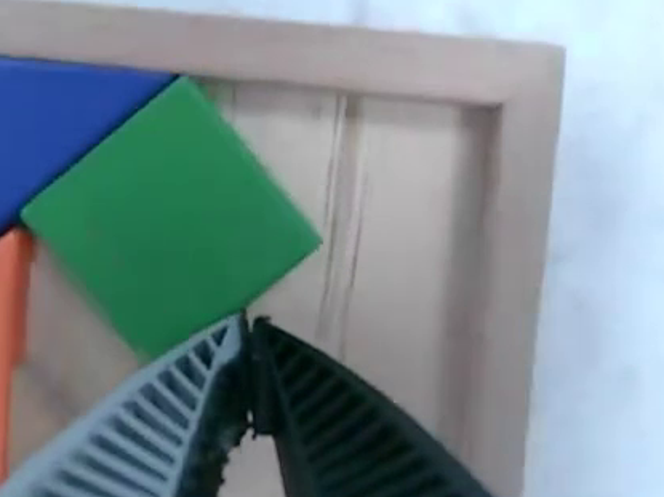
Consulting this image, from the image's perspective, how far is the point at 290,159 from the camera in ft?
0.441

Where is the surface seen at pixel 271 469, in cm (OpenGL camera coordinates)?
(-1.1, -4.0, -13.5)

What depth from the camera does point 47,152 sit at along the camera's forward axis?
0.427 feet

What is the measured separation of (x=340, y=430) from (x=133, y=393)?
0.030 metres

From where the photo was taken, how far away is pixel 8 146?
130 millimetres

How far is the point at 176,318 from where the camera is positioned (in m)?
0.132

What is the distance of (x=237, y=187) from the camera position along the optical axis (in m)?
0.130

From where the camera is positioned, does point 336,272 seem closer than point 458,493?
No

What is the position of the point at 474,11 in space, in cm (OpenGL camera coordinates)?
(2.6, 4.4, -13.4)

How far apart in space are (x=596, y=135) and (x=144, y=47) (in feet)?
0.277

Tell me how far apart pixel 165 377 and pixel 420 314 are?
50mm

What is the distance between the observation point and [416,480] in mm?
93

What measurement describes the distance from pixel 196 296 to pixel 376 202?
3.8 cm

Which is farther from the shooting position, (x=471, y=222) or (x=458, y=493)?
(x=471, y=222)

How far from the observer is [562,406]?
13.6 cm

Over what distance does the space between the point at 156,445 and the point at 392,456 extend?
0.031 m

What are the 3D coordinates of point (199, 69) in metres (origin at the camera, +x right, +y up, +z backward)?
(-0.024, 0.033, -0.131)

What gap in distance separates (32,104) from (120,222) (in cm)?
2.7

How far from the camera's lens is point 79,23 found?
0.427 ft

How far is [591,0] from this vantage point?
5.29 inches
